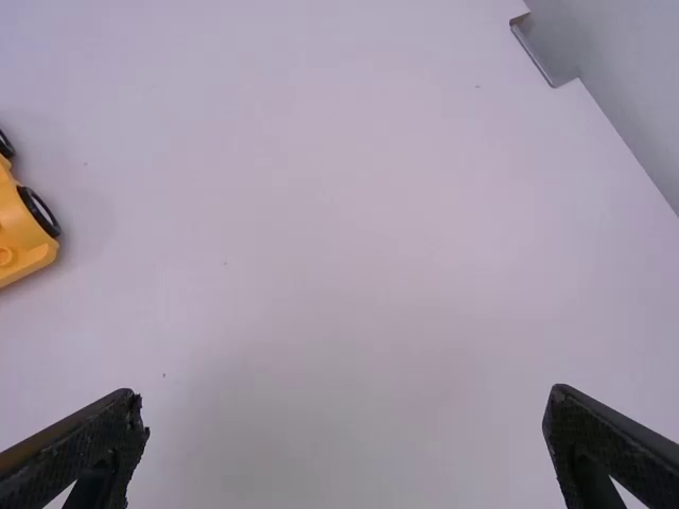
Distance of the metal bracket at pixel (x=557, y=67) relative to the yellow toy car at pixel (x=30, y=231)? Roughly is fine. About 0.37 m
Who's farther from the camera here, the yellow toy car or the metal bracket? The metal bracket
